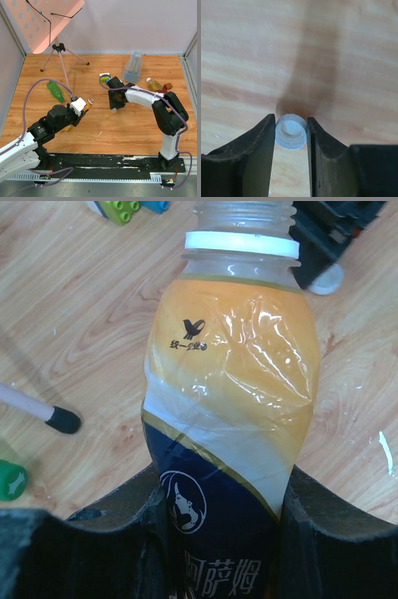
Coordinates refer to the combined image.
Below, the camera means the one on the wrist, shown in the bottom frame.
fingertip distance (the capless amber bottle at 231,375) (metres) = 0.071
